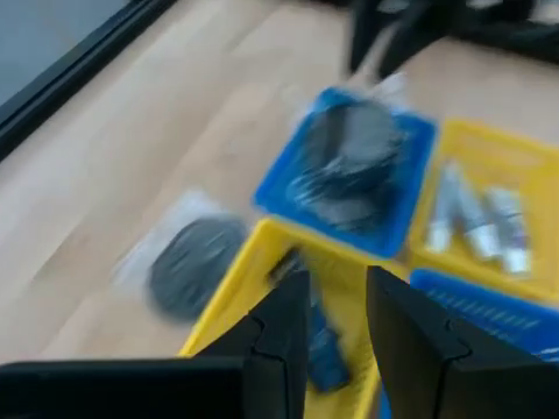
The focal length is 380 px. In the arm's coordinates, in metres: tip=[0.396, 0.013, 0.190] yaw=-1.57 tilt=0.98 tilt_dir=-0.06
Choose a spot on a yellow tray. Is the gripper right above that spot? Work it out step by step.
Yellow tray: at (506, 161)
Where the gripper would land: (291, 399)
Gap right in the image ≈ 0.194 m
Gap up in the image ≈ 0.197 m
Image right, in the arm's axes = (cos(yaw), sin(yaw)) = (cos(-1.57), sin(-1.57)) = (0.001, -1.000)
Image up, in the arm's axes = (-sin(yaw), cos(yaw)) = (1.000, 0.001)
Move = gap right × image right + gap up × image up = 0.194 × (0.001, -1.000) + 0.197 × (1.000, 0.001) = (0.197, -0.194) m
Target = tip + move = (0.396, 0.013) + (0.197, -0.194) = (0.593, -0.181) m
Length of the move = √(0.197² + (-0.194)²) = 0.276 m
Lined up (within 0.02 m)? 0.276 ≥ 0.02, so no
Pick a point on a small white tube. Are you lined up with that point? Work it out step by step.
Small white tube: at (503, 198)
Where the gripper would land: (291, 399)
Gap right in the image ≈ 0.194 m
Gap up in the image ≈ 0.169 m
Image right, in the arm's axes = (cos(yaw), sin(yaw)) = (cos(-1.57), sin(-1.57)) = (0.001, -1.000)
Image up, in the arm's axes = (-sin(yaw), cos(yaw)) = (1.000, 0.001)
Move = gap right × image right + gap up × image up = 0.194 × (0.001, -1.000) + 0.169 × (1.000, 0.001) = (0.169, -0.194) m
Target = tip + move = (0.396, 0.013) + (0.169, -0.194) = (0.565, -0.181) m
Length of the move = √(0.169² + (-0.194)²) = 0.257 m
Lined up (within 0.02 m)? 0.257 ≥ 0.02, so no
